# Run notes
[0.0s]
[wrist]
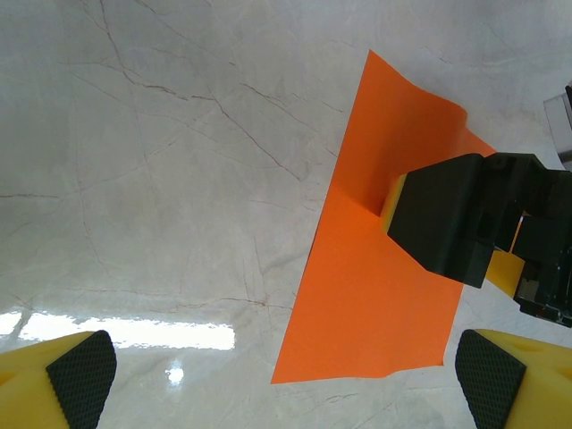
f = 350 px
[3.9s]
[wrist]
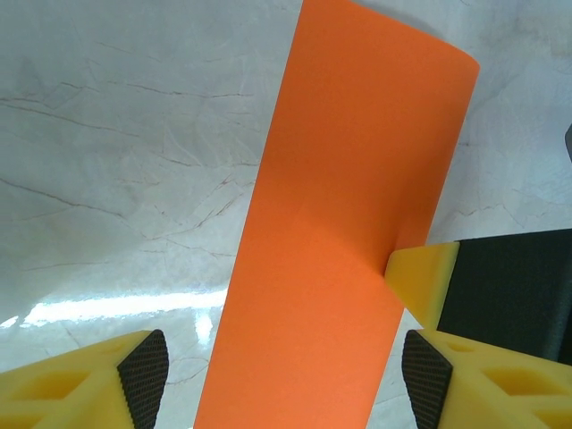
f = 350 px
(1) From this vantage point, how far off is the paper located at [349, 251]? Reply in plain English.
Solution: It's roughly 18.1 cm from the lens.
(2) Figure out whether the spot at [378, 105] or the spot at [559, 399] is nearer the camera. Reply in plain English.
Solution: The spot at [559, 399], it seems.
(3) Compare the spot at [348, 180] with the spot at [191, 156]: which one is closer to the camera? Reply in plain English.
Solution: The spot at [191, 156], by the look of it.
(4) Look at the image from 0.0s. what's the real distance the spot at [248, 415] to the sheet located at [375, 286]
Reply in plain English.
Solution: roughly 11.3 cm
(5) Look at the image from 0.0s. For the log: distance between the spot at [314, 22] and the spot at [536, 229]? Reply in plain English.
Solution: Just about 14.2 cm.
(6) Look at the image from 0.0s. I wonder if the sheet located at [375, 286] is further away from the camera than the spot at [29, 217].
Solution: yes
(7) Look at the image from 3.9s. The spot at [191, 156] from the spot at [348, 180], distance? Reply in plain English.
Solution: It's about 7.8 cm.
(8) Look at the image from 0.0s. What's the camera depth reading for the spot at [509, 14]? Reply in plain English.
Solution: 27.7 cm, roughly.
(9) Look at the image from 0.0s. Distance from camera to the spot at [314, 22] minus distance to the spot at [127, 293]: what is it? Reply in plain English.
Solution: Approximately 2.9 cm.
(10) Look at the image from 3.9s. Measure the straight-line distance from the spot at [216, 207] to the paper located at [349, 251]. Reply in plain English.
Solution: ~7.8 cm
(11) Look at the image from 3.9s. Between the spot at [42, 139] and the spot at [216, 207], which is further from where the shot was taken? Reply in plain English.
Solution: The spot at [216, 207], it's more distant.
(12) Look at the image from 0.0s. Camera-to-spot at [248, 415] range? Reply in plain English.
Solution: I'd say 19.1 cm.
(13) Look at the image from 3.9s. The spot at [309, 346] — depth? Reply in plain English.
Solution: Its depth is about 18.2 cm.
